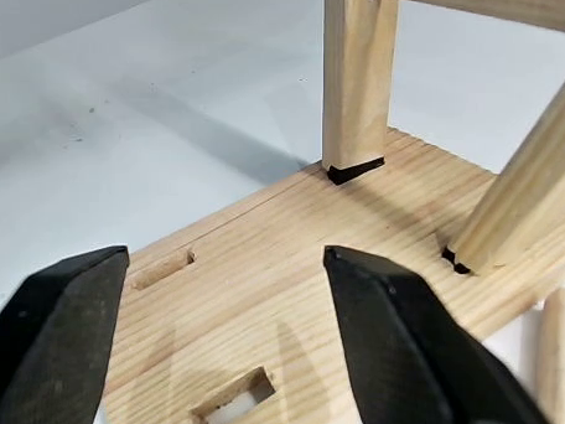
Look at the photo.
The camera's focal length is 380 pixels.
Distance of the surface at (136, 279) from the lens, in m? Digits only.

0.202

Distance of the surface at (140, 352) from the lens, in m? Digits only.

0.166

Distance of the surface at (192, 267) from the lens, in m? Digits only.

0.202

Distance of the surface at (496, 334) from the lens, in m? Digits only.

0.175

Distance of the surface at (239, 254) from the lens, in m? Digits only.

0.205

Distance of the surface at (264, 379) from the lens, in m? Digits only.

0.158

